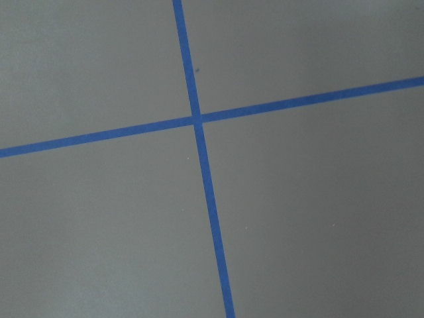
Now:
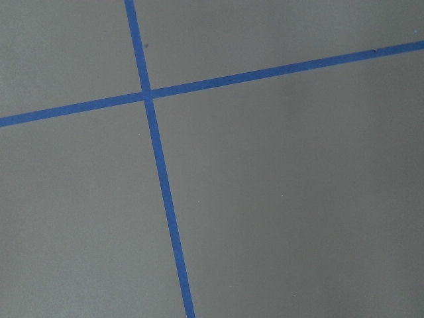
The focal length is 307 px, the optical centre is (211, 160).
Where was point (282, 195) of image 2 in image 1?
[333, 224]
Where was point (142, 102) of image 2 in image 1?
[192, 126]
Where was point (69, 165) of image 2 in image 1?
[120, 186]
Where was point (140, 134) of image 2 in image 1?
[189, 158]
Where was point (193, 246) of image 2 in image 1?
[238, 272]
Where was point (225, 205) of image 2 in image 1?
[273, 232]
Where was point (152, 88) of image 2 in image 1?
[202, 112]
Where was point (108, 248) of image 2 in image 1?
[155, 269]
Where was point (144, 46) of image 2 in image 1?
[195, 71]
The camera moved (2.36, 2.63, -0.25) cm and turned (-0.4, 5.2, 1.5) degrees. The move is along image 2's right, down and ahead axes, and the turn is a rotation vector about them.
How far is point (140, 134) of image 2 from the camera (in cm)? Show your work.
In image 1: (189, 158)
Lens distortion: small
Corrected for the turn = (189, 158) rotated by (0.4, -5.2, -1.5) degrees = (161, 157)
Parallax in y = 157 - 134 = 23 px
Pixels from centre = 157 - 160 = -3 px
Depth = (focal length * move down - pixels from centre * move ahead) / parallax = (307 * 2.63 - (-3) * (-0.25)) / 23 = (807.41 - 0.75) / 23 = 806.66 / 23 = 35.1 cm
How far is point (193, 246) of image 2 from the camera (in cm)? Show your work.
In image 1: (238, 272)
Lens distortion: small
Corrected for the turn = (238, 272) rotated by (0.4, -5.2, -1.5) degrees = (213, 269)
Parallax in y = 269 - 246 = 23 px
Pixels from centre = 269 - 160 = 109 px
Depth = (focal length * move down - pixels from centre * move ahead) / parallax = (307 * 2.63 - 109 * (-0.25)) / 23 = (807.41 - (-27.25)) / 23 = 834.66 / 23 = 36.3 cm
